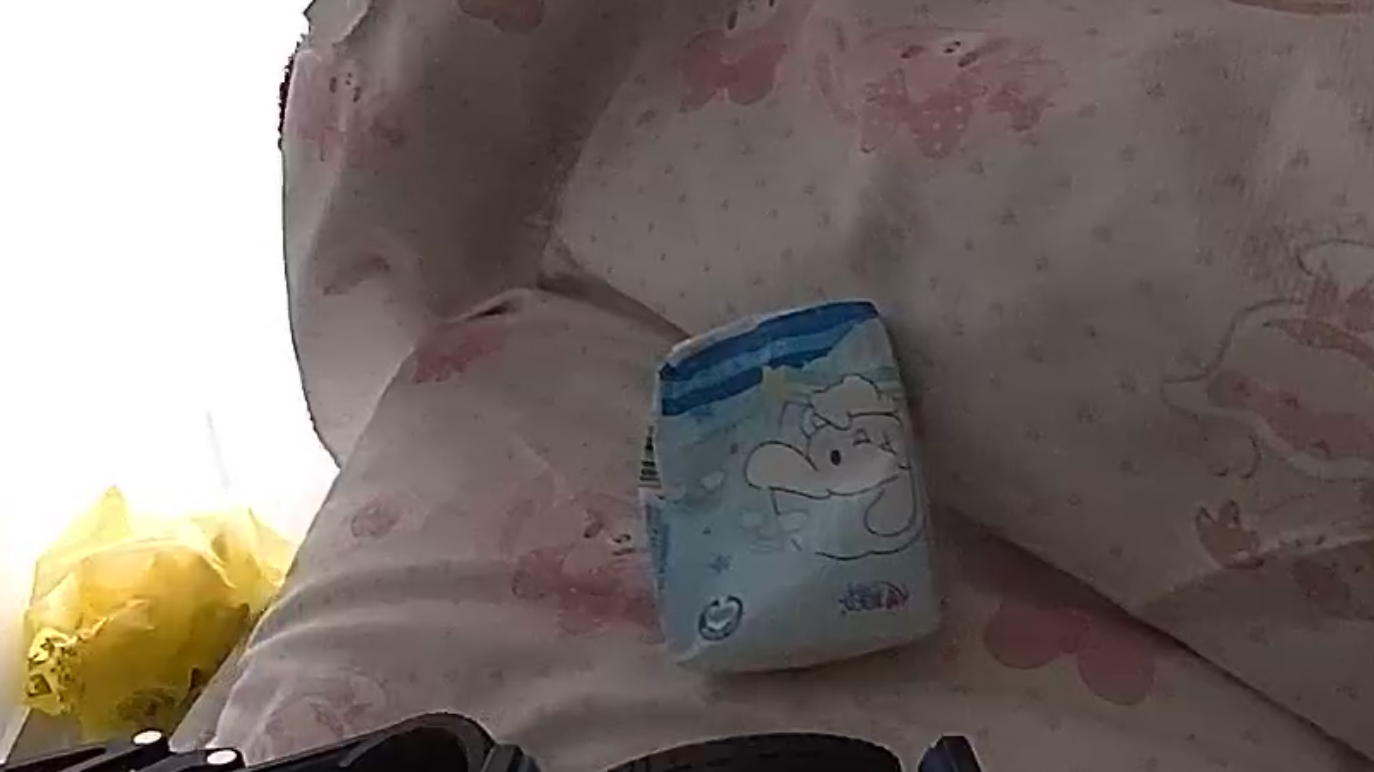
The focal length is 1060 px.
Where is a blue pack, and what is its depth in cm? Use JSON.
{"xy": [783, 476], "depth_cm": 22.3}
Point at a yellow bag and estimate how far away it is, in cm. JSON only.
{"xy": [134, 616], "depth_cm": 96.3}
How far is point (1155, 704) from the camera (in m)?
0.18
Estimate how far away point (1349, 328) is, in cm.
13.9
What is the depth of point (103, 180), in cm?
121.5
